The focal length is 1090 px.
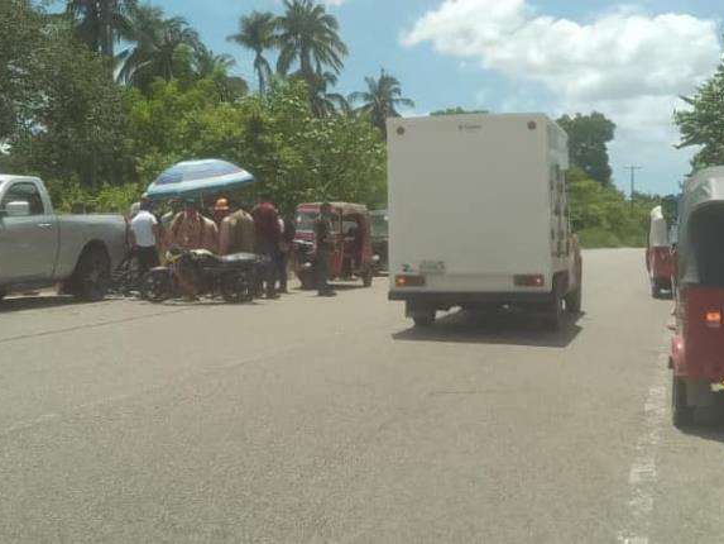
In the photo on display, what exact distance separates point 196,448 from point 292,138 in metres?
27.4

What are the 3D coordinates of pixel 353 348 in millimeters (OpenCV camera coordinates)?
(-107, 934, 13307)

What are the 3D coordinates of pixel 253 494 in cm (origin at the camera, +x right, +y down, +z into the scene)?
(-64, 131, 647)

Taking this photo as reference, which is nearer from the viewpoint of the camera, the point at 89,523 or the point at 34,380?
the point at 89,523

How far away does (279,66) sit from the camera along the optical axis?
6839cm

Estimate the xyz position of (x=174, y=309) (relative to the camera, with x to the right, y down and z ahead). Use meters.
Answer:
(-3.13, 0.63, 18.36)

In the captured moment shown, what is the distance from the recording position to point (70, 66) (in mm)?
41688

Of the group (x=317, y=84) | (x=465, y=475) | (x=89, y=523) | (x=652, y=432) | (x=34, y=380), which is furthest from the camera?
(x=317, y=84)

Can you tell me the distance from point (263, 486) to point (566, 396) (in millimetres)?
4271

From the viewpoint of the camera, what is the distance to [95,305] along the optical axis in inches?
749

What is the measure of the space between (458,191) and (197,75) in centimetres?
4908

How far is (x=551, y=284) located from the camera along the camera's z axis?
14621 mm

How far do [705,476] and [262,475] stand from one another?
2.91 m

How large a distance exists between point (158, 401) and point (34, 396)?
1128 mm

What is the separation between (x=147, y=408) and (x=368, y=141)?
99.5 ft

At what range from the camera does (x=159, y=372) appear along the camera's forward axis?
1113 centimetres

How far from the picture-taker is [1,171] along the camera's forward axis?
40254 mm

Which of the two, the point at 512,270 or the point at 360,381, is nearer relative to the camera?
the point at 360,381

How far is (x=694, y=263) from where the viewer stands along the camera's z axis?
28.8 feet

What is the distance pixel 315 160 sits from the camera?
3438cm

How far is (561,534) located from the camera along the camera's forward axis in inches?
227

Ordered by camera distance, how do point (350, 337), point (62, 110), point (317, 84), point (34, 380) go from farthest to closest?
point (317, 84), point (62, 110), point (350, 337), point (34, 380)

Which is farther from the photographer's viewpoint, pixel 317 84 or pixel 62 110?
pixel 317 84
